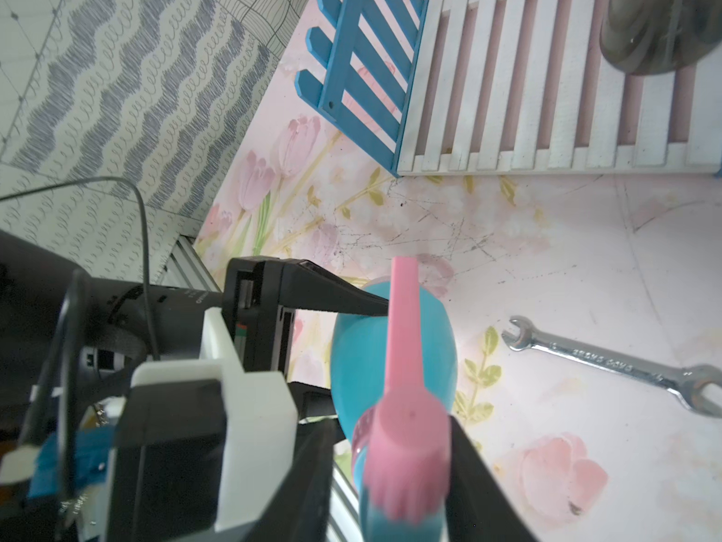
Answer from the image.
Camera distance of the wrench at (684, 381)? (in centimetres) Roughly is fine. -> Approximately 22 cm
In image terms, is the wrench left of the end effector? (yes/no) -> No
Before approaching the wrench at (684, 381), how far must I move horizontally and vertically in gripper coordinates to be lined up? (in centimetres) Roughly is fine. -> Right 22 cm, down 9 cm
